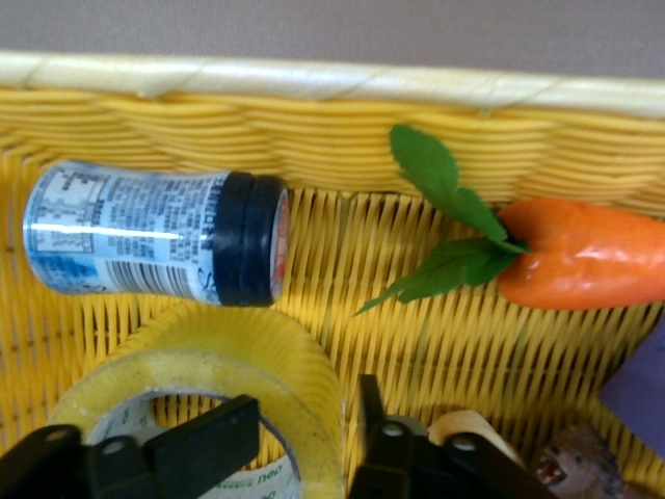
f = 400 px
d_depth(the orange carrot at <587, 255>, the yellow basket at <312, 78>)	3.2 centimeters.
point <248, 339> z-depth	14.8 centimeters.
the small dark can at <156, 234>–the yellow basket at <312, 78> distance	6.9 centimeters.
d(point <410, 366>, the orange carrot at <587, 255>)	8.7 centimeters.
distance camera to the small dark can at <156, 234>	12.8 centimeters.
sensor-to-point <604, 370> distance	17.9 centimeters.
